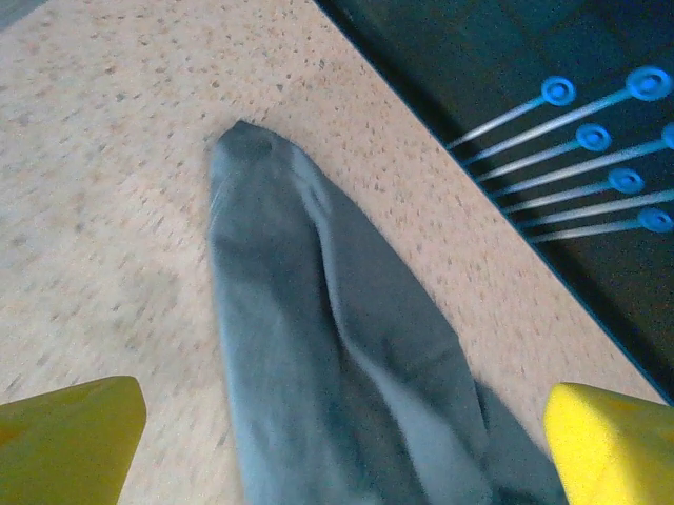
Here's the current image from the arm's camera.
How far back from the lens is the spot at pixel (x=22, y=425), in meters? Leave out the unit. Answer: 0.071
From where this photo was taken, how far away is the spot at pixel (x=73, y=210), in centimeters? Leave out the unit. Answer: 20.6
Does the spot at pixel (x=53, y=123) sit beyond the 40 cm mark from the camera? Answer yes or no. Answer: No
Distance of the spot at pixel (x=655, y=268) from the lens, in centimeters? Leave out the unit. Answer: 29.1
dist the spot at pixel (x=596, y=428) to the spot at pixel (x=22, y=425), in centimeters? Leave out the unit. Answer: 10.4
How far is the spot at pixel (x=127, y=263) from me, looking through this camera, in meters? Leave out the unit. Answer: 0.215
